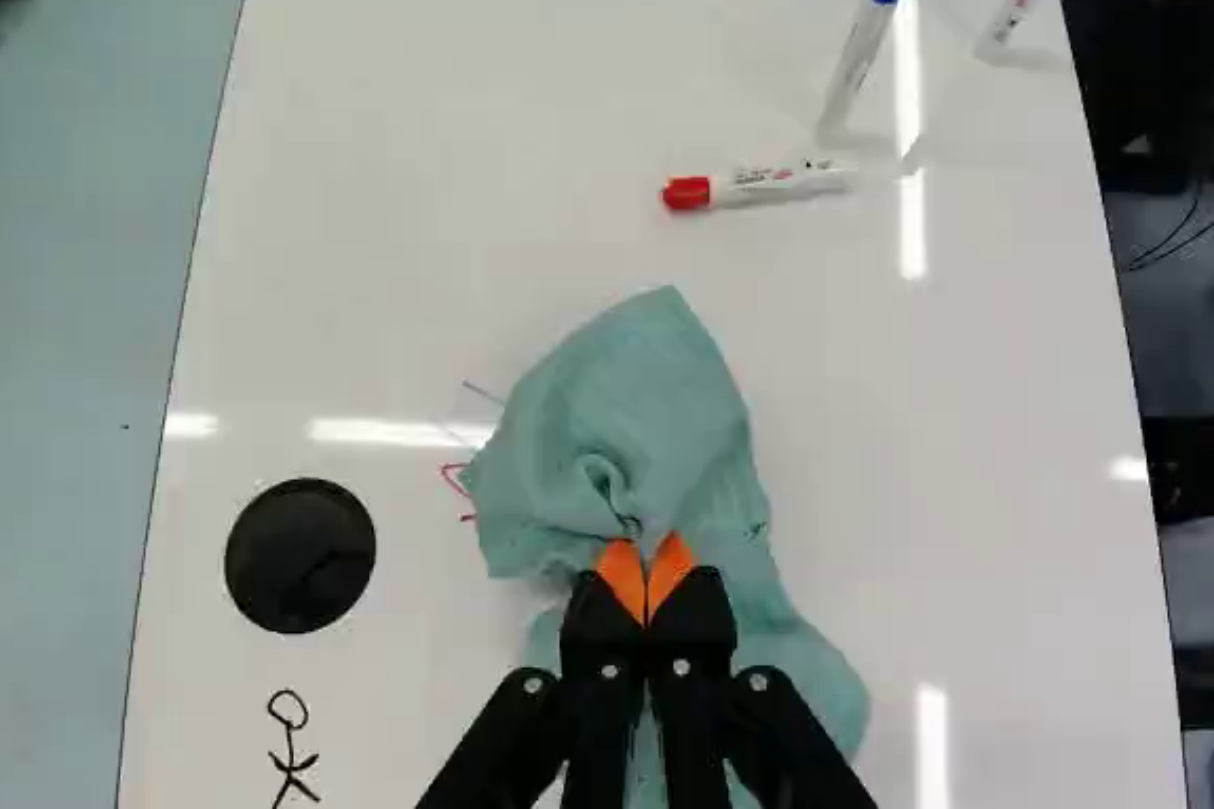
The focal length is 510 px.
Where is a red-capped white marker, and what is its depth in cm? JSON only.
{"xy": [803, 180], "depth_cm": 31.7}
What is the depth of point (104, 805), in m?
0.980
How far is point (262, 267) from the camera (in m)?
0.328
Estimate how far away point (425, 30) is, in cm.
35.2
